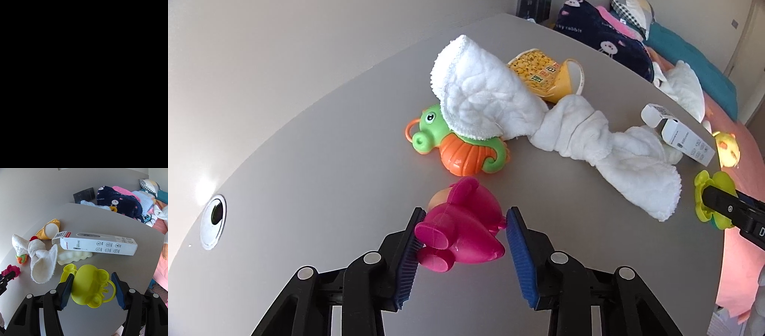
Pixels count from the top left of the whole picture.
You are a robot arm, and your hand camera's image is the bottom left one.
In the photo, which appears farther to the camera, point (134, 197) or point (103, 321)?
point (134, 197)

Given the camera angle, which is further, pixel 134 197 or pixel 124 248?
pixel 134 197

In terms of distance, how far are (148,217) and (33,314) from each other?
79.7cm

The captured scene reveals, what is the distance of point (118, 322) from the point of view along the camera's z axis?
0.314 feet

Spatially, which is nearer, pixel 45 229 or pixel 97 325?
pixel 97 325

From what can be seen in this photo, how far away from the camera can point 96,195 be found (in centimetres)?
52.3

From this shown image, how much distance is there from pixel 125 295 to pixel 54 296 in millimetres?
68

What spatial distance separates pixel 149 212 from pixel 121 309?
2.663ft

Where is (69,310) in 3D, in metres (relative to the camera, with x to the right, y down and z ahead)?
(-0.030, 0.106, 0.128)

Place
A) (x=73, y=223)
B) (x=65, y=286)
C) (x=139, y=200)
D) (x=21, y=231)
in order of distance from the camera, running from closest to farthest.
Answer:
(x=65, y=286)
(x=73, y=223)
(x=21, y=231)
(x=139, y=200)

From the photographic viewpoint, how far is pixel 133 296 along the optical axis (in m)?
0.060

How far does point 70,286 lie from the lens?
9.4 cm

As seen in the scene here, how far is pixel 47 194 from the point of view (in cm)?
32.7

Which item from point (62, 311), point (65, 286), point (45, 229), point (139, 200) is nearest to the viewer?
point (65, 286)

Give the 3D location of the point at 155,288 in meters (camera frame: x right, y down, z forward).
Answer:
(0.775, 0.399, 0.613)

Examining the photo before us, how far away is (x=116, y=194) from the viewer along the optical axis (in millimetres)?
396

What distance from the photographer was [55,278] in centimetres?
17.3

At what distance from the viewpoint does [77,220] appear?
282 millimetres

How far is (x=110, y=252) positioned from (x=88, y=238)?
0.161 feet

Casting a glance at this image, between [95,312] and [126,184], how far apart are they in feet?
3.882

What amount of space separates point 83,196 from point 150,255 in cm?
51.2

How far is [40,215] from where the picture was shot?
0.368 meters

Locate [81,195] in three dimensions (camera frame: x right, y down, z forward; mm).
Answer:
(-27, -356, 453)
